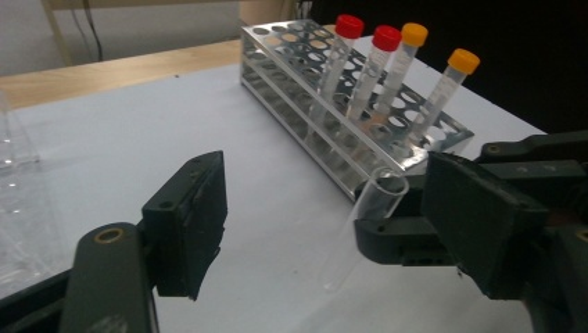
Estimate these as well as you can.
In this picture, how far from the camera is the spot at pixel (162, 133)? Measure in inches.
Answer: 12.0 inches.
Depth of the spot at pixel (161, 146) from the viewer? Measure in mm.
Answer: 292 millimetres.
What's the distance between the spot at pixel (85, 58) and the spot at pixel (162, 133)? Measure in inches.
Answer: 60.9 inches.
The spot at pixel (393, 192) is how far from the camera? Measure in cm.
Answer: 13.3 centimetres.
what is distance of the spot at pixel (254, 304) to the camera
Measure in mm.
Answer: 207 millimetres.
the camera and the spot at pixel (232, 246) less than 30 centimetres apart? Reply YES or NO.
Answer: YES.
